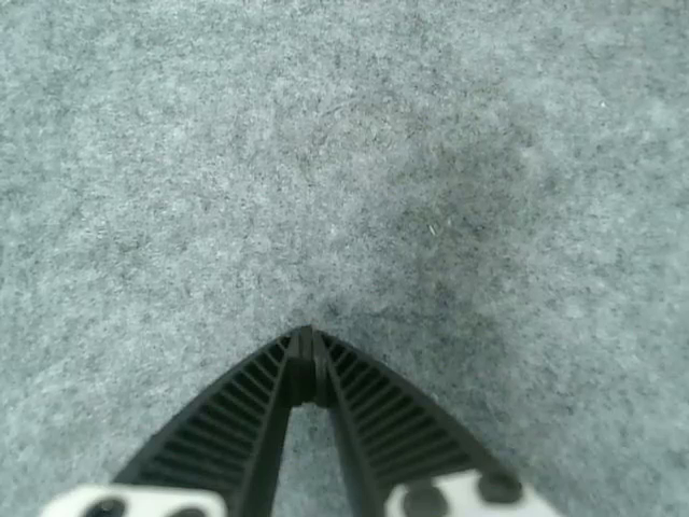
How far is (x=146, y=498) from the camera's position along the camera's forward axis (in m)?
0.068

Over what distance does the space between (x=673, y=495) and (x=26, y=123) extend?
23.9cm

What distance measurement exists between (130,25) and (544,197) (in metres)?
0.162

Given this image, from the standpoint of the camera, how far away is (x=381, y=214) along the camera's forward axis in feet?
0.534

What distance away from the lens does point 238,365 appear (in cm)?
11.2

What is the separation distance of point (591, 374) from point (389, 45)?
13.3 cm

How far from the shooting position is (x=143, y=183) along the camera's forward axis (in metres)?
0.163

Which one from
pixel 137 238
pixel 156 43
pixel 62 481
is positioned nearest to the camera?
pixel 62 481

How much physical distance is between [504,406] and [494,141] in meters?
0.090

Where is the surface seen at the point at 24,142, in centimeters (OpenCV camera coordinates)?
(-10.9, -4.0, 16.6)

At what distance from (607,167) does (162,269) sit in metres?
0.155

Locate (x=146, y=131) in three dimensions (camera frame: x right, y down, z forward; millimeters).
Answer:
(-68, -44, 169)

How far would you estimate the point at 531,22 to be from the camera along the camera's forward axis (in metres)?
0.187

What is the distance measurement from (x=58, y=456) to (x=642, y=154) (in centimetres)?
21.1

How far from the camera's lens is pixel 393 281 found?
0.156 metres

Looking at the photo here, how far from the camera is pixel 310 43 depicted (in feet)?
0.595

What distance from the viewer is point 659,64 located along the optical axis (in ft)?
0.602

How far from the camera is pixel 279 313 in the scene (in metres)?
0.152

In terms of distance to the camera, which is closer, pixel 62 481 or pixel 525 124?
pixel 62 481

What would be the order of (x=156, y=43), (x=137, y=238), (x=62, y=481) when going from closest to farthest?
(x=62, y=481)
(x=137, y=238)
(x=156, y=43)

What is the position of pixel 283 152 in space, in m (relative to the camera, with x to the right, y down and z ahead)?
(-0.021, -0.037, 0.168)

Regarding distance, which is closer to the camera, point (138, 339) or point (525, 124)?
point (138, 339)

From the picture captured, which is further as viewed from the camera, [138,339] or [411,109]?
[411,109]
